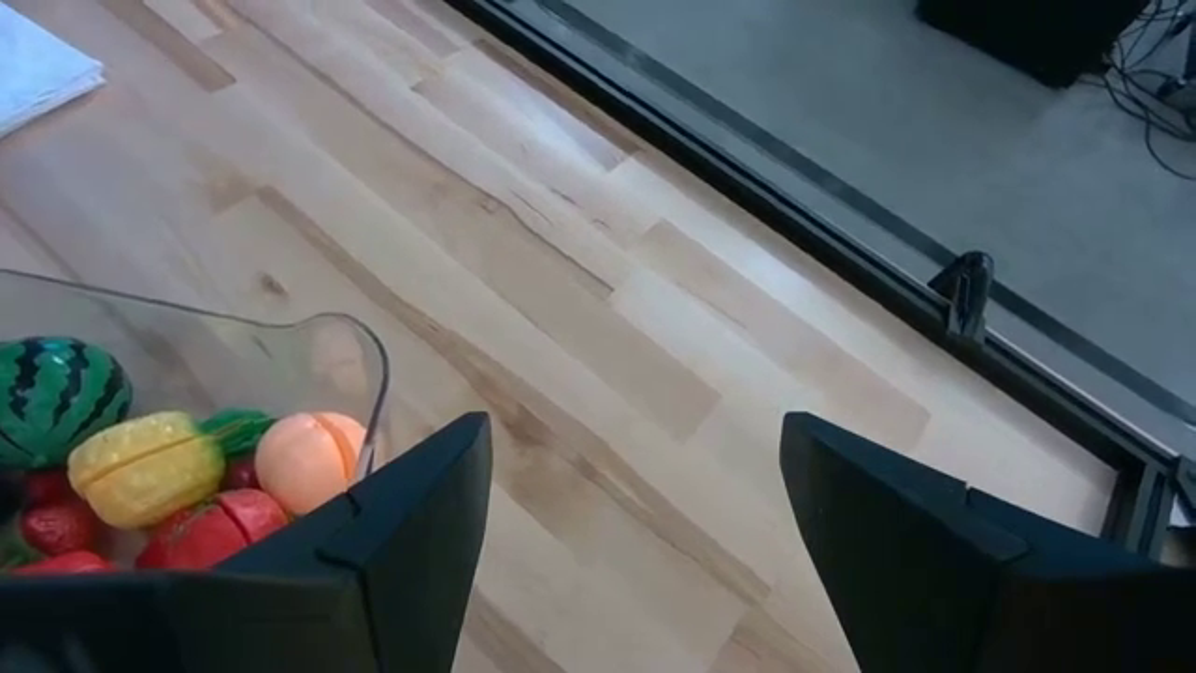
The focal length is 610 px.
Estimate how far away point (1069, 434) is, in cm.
39.8
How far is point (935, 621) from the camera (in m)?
0.071
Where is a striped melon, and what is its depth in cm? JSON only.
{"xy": [64, 382], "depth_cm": 26.6}
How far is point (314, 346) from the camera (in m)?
0.353
